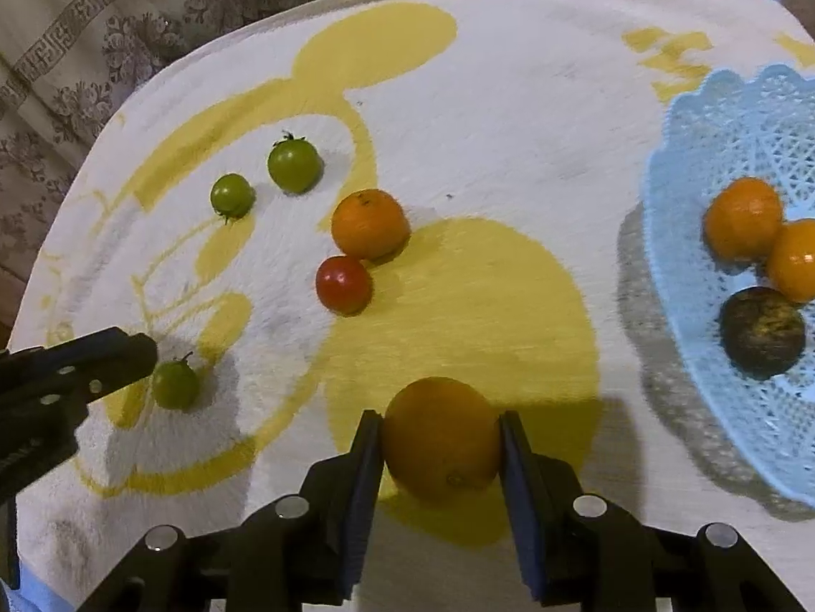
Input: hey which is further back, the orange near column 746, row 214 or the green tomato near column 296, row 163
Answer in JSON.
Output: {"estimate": "green tomato"}
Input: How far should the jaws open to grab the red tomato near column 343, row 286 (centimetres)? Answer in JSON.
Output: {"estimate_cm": 2.9}
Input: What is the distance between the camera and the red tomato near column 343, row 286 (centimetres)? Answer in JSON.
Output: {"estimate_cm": 21.4}
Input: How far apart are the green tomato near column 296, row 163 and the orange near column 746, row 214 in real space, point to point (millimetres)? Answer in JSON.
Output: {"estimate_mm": 247}
